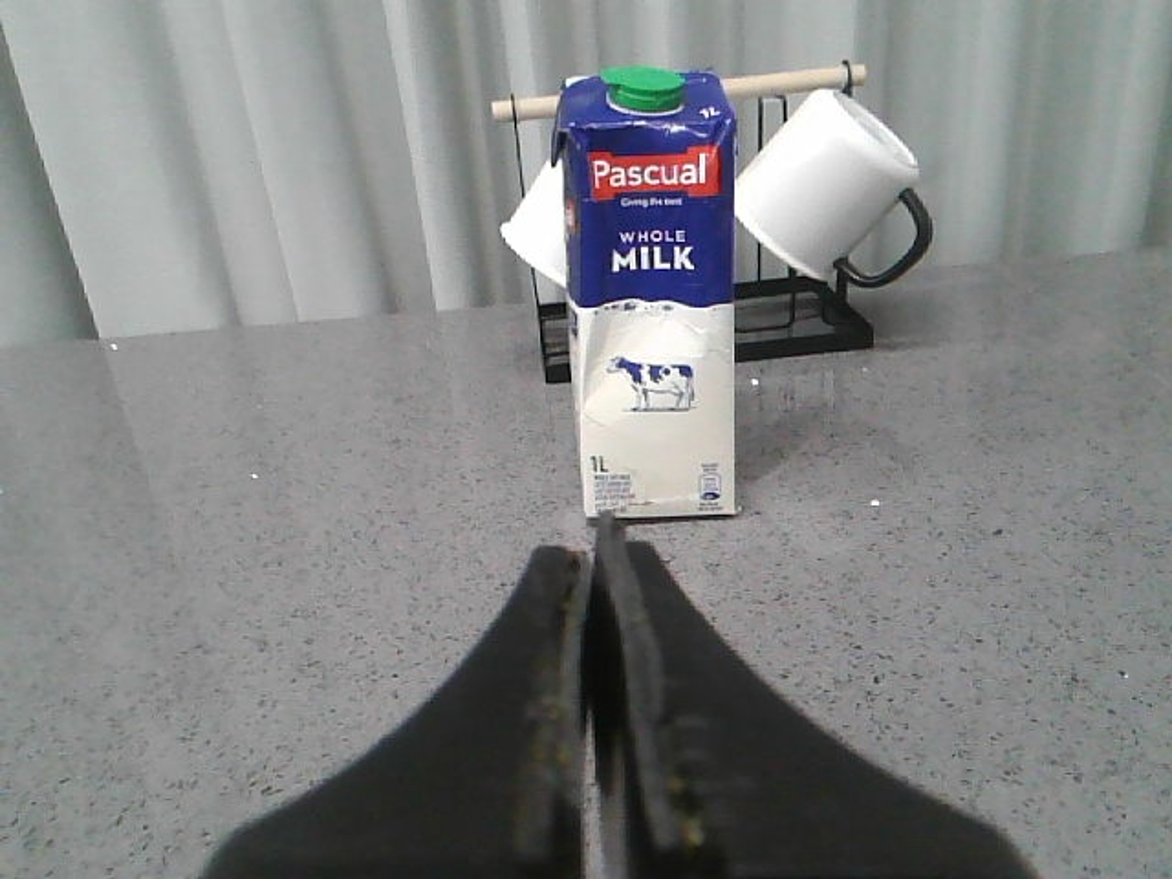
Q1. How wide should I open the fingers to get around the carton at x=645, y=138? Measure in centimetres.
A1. 7.2 cm

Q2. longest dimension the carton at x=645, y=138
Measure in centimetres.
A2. 20.6 cm

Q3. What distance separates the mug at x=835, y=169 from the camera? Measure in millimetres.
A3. 536 mm

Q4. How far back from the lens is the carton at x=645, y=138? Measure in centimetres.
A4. 36.7 cm

